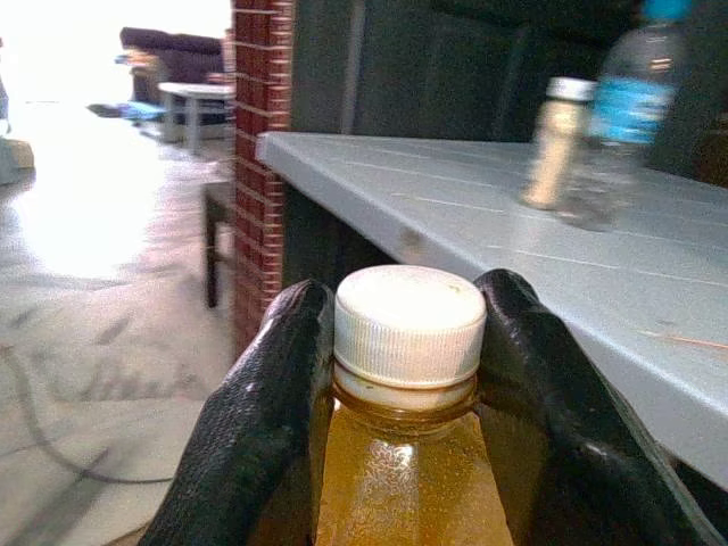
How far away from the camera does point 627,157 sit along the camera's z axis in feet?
1.314

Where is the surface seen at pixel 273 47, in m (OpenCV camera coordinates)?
(-0.126, -0.314, 0.660)

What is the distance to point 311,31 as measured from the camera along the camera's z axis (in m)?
0.672

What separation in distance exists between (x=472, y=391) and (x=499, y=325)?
15 mm

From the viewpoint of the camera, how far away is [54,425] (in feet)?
3.408

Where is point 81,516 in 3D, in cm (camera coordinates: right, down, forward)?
(-53.2, 47.6, 87.5)

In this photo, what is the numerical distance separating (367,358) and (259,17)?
2.385ft

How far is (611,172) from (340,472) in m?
0.412

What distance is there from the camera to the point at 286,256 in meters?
0.837

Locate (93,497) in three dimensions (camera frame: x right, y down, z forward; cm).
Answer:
(-52.8, 45.7, 90.9)

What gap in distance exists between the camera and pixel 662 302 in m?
0.327

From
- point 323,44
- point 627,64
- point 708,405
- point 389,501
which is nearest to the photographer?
point 389,501

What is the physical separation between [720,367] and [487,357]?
9.98 inches

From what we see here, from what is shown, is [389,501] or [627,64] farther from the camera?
[627,64]

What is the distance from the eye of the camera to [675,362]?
255 mm

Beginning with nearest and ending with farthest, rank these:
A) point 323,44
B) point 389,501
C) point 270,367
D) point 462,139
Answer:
point 270,367
point 389,501
point 323,44
point 462,139

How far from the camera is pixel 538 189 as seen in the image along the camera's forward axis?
0.480m

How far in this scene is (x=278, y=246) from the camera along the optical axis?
817 mm

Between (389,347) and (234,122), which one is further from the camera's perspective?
(234,122)

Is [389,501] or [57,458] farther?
[57,458]

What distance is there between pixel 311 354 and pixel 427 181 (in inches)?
19.67

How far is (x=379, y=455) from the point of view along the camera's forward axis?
8.8cm

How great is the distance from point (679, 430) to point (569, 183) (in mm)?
275
